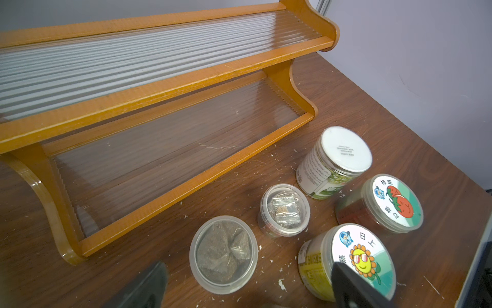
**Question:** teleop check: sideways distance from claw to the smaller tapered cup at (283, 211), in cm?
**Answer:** 5.1 centimeters to the right

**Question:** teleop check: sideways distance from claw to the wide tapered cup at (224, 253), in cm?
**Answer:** 2.6 centimeters to the left

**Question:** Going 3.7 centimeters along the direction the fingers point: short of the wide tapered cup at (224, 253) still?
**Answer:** yes

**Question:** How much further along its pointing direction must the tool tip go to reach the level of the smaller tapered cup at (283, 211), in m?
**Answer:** 0.127 meters

